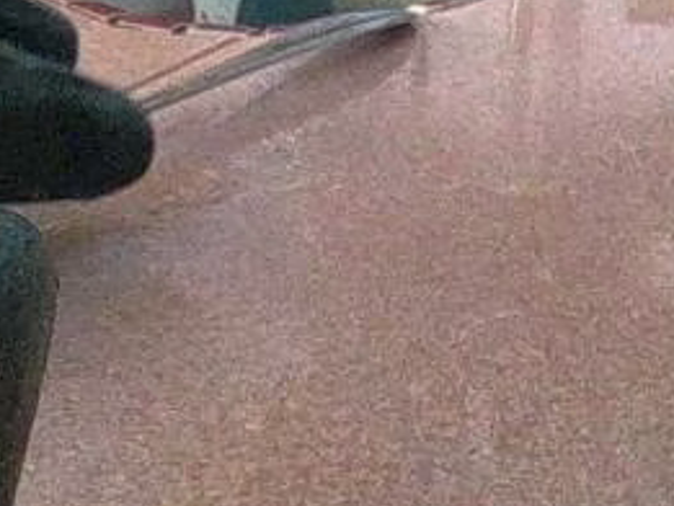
> Which is closer: pixel (x=667, y=182), pixel (x=667, y=339)?
pixel (x=667, y=339)
> What distance separates pixel (x=120, y=388) from the camera? Give it in inches.
6.7 inches
> From where this photo was taken, how far away is pixel (x=282, y=453)? Give it in inches.
6.1 inches
> Report the depth value at pixel (x=218, y=494). Give it in inches.
5.9 inches
> Which is closer to where the photo was taken from, pixel (x=241, y=132) or pixel (x=24, y=176)?
pixel (x=24, y=176)
> Based on this photo, what's the distance between pixel (x=667, y=182) and pixel (x=667, y=339)? Give it in inches.
1.8 inches
